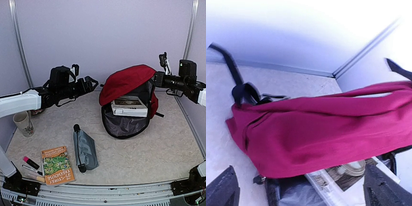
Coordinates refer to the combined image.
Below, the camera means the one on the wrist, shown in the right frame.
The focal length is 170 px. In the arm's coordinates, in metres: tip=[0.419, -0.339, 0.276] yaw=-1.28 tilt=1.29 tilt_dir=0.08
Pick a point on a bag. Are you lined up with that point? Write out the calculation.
Bag: pixel (336, 131)
Where the gripper would land if lowered straight down: (219, 200)
Error right in the image: about 0.067 m
Error up in the image: about 0.067 m
Image right, in the arm's axes = (cos(yaw), sin(yaw)) = (cos(-1.28), sin(-1.28)) = (0.287, -0.958)
Image up, in the arm's axes = (-sin(yaw), cos(yaw)) = (0.958, 0.287)
Move = error right * image right + error up * image up = 0.067 * (0.287, -0.958) + 0.067 * (0.958, 0.287) = (0.083, -0.045) m
Target = tip + move = (0.419, -0.339) + (0.083, -0.045) = (0.502, -0.384) m
Length of the move = sqrt(0.083^2 + (-0.045)^2) = 0.094 m
Lined up (within 0.02 m)? 0.094 >= 0.02, so no
